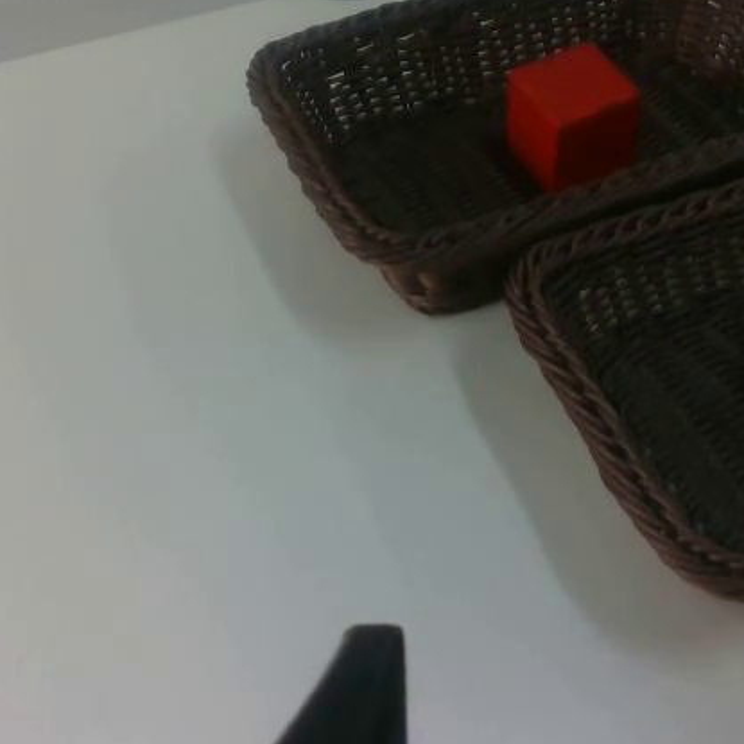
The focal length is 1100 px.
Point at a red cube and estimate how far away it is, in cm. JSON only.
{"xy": [574, 106], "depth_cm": 53.9}
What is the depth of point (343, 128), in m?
0.61
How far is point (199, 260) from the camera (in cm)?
58.1
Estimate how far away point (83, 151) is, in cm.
64.6
